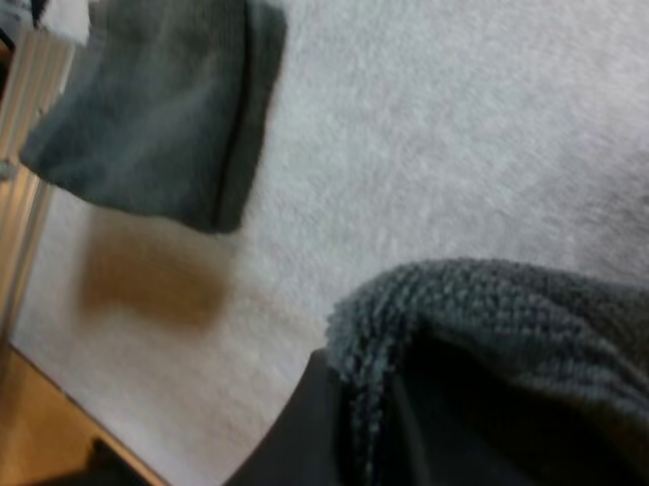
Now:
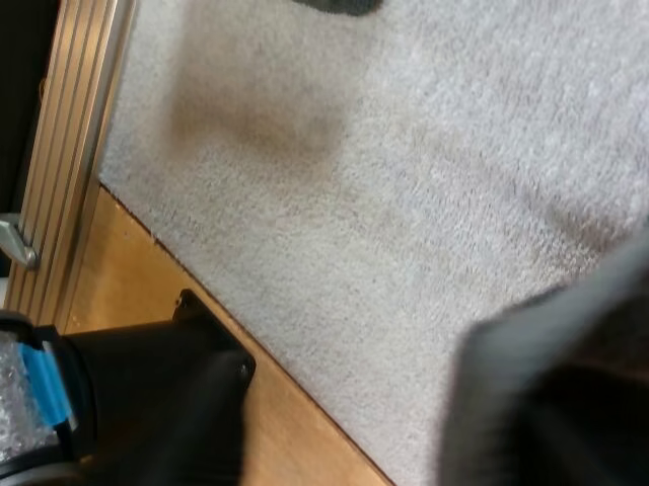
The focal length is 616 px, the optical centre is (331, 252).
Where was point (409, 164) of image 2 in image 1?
[268, 335]
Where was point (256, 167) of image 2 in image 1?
[153, 336]
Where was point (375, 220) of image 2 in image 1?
[248, 375]
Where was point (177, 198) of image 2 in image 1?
[86, 361]
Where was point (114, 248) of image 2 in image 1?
[25, 404]
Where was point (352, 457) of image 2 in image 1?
out of view
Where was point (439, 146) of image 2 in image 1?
[287, 323]
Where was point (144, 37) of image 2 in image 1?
[54, 232]
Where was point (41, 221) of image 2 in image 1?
out of view
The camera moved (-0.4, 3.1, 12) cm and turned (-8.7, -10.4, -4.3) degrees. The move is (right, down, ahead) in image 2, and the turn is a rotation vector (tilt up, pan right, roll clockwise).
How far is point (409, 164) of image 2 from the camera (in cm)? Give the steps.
Same point in image 1: (268, 335)
Lens distortion: small
With the camera's turn undone = (268, 335) rotated by (8.7, 10.4, 4.3) degrees = (378, 240)
Parallax in y = 240 − 164 = 76 px
Pixels from centre = 240 − 252 = -12 px
Depth = (focal length × move down − pixels from centre × move ahead) ÷ parallax = (616 × 3.1 − (-12) × 12) ÷ 76 = (1909.6 − (-144)) ÷ 76 = 2053.6 ÷ 76 = 27.0 cm
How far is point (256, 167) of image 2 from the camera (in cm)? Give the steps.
Same point in image 1: (153, 336)
Lens distortion: small
With the camera's turn undone = (153, 336) rotated by (8.7, 10.4, 4.3) degrees = (268, 232)
Parallax in y = 232 − 167 = 65 px
Pixels from centre = 232 − 252 = -20 px
Depth = (focal length × move down − pixels from centre × move ahead) ÷ parallax = (616 × 3.1 − (-20) × 12) ÷ 65 = (1909.6 − (-240)) ÷ 65 = 2149.6 ÷ 65 = 33.1 cm
